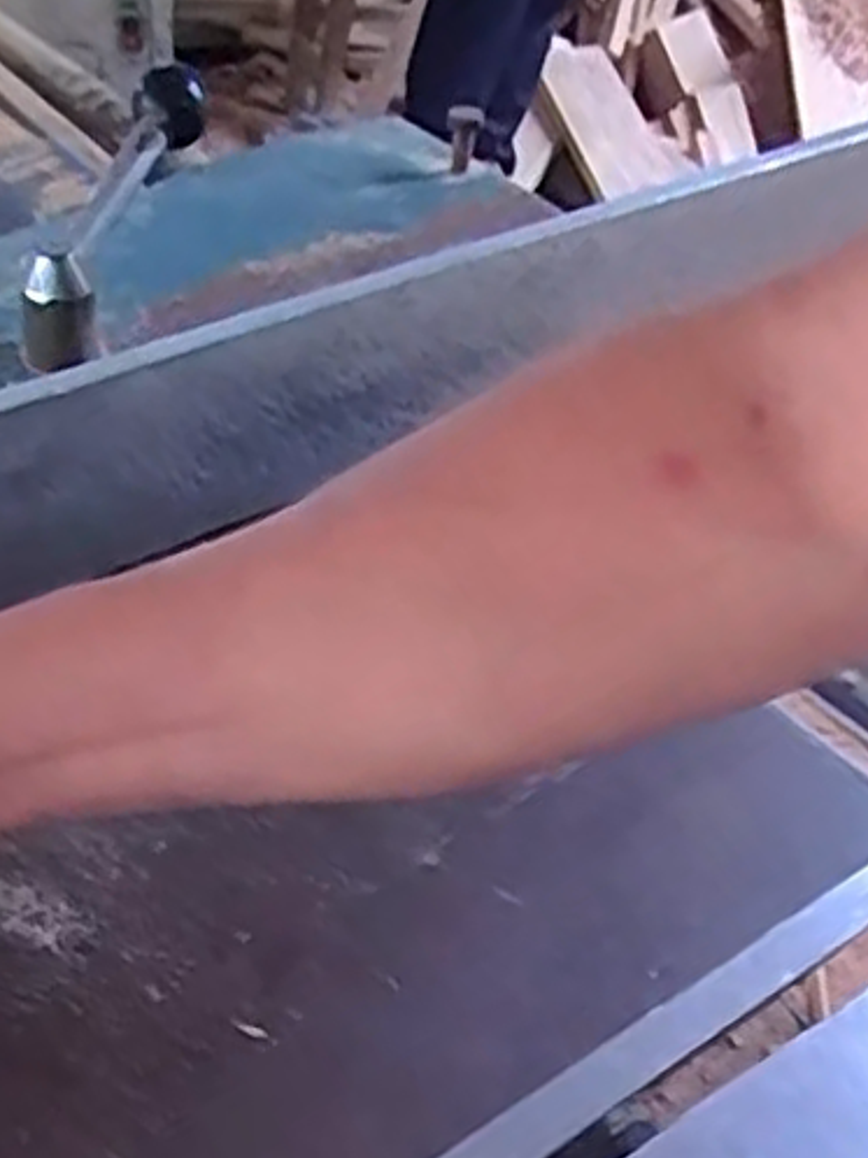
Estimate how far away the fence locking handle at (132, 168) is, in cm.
52.5
